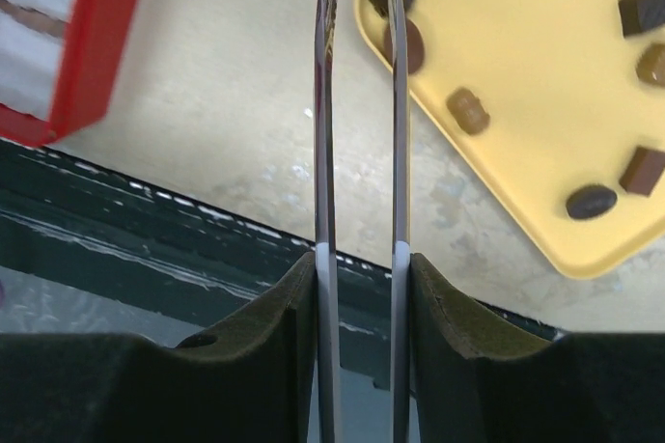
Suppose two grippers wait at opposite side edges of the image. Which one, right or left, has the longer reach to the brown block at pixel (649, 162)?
left

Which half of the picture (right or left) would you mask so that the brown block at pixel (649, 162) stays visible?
left

